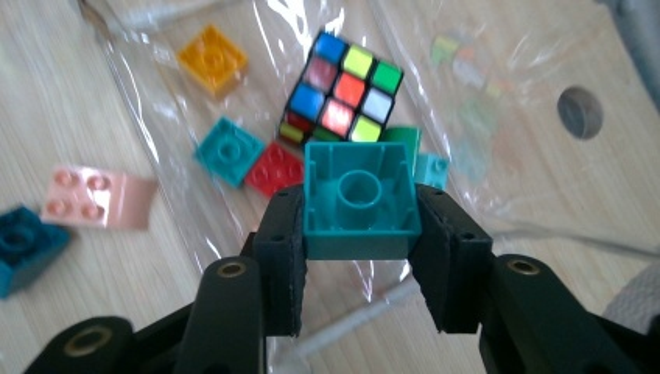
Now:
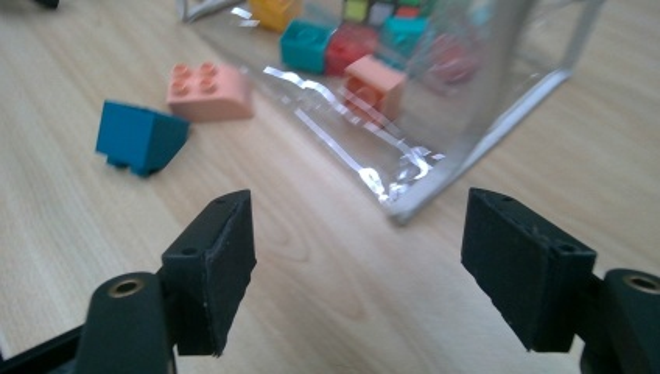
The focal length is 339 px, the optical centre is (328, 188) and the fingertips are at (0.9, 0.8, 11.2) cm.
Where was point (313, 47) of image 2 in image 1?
[234, 168]
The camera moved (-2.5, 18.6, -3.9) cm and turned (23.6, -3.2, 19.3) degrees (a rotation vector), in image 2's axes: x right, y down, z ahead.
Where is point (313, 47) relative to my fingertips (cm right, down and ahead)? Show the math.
Match in image 1: (234, 168)
Lens distortion: small
With the camera's turn undone = (234, 168) rotated by (-23.6, 3.2, -19.3) degrees = (270, 342)
Parallax in y = 342 − 47 = 295 px
Pixels from centre = 342 − 188 = 154 px
Depth = (focal length × move down − pixels from centre × move ahead) / parallax = (339 × 18.6 − 154 × (-3.9)) / 295 = (6305.4 − (-600.6)) / 295 = 6906 / 295 = 23.4 cm
Right of the camera = (x − centre x) × depth / focal length = (313 − 328) × 23.4 / 339 = -1.0 cm
Down from the camera = (y − centre y) × depth / focal length = (47 − 188) × 23.4 / 339 = -9.7 cm
Offset = (right, down, depth) − fingertips = (-1.0, -9.7, 23.4) − (0.9, 0.8, 11.2) = (-1.9, -10.5, 12.2) cm
Is that point where the fingertips would close? no
